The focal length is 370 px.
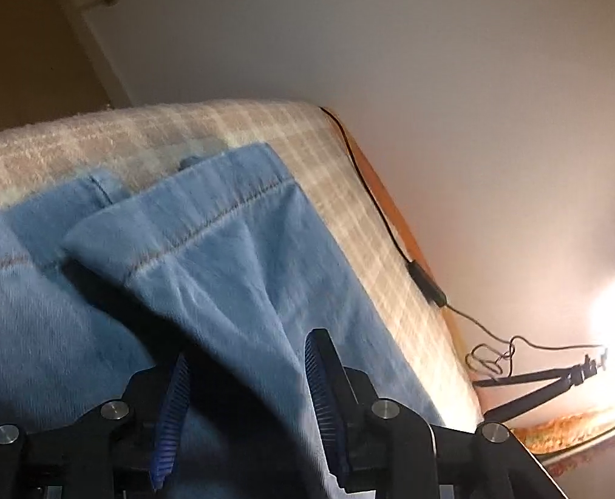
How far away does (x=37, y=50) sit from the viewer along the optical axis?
47.1cm

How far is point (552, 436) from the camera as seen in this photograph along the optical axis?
494 mm

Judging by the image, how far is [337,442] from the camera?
0.075m

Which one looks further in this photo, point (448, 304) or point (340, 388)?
point (448, 304)

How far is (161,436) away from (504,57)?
48.7 centimetres

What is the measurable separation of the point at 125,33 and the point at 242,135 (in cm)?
51.7

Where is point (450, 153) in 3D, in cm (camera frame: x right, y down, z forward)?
(18.4, -12.0, 44.4)

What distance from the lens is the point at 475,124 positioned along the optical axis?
41.7 cm

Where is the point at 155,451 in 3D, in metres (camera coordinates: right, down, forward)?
(-0.029, 0.042, 0.064)

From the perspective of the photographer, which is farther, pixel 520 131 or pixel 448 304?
pixel 448 304

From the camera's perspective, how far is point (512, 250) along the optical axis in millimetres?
454

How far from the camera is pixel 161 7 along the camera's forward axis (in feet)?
1.626

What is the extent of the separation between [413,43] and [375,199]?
20.7cm

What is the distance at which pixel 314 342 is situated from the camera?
0.377 ft

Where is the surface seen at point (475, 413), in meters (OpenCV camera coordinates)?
(0.243, 0.227, 0.457)

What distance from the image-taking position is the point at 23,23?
1.492 ft

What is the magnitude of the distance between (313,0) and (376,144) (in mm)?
215

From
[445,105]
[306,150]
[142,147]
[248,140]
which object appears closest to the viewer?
[142,147]

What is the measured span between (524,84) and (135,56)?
0.608 meters

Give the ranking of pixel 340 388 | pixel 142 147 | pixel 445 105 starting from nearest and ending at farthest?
pixel 340 388 → pixel 142 147 → pixel 445 105

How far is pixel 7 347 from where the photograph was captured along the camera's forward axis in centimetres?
7.3

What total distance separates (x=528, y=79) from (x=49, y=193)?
1.583 feet
